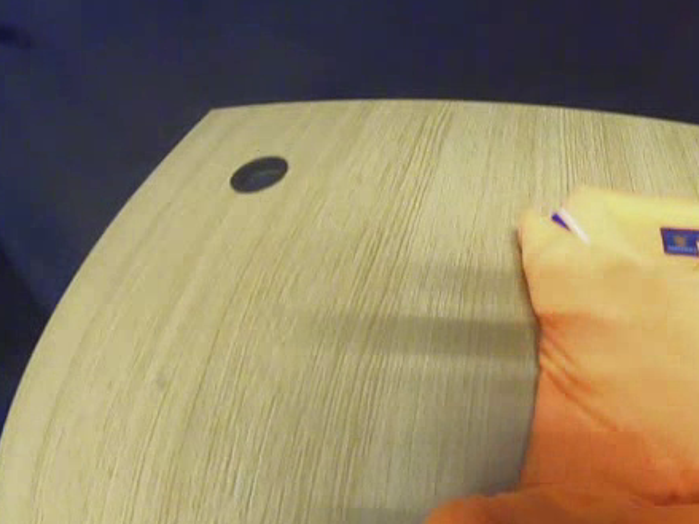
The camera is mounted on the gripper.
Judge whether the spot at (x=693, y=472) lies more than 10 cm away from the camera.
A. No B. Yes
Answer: B
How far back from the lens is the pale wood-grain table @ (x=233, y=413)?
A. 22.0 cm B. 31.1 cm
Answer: B
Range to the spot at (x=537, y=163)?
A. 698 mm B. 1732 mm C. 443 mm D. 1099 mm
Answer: C
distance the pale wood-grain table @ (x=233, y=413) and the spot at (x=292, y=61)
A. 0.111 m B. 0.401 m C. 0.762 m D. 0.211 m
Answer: B
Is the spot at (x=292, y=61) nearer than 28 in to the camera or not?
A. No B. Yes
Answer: B
